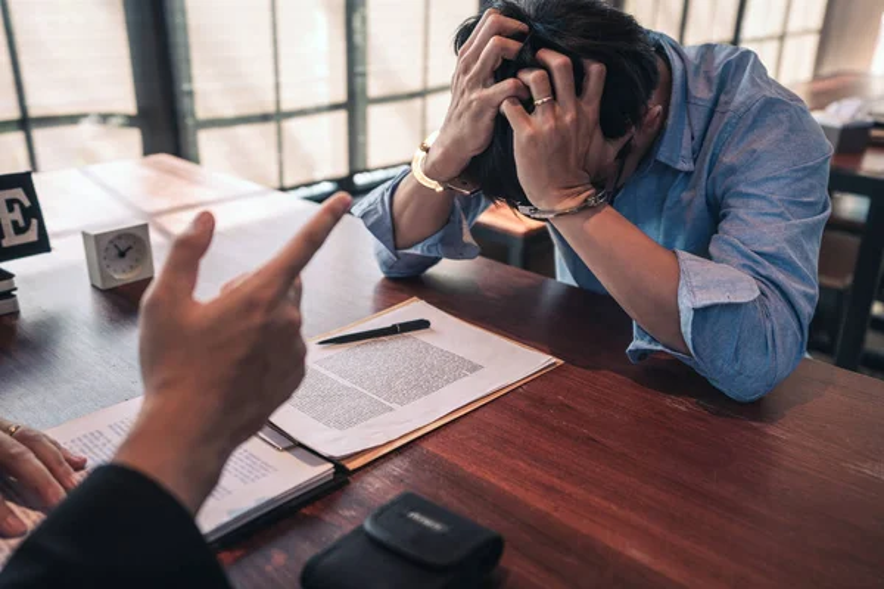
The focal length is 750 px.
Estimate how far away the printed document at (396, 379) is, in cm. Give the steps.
Edge pixels: (271, 421), (554, 359)
True size across the view ≈ 35.6 cm
Size in the image = √((554 - 271)² + (421 - 359)²) = 290 px
Depth = focal length × true size / size in the image = 750 × 35.6 / 290 = 92.1 cm
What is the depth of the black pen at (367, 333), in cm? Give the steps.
Edge pixels: (318, 344), (430, 322)
True size across the view ≈ 15.9 cm
Size in the image = √((430 - 318)² + (344 - 322)²) = 114 px
Depth = focal length × true size / size in the image = 750 × 15.9 / 114 = 104.6 cm
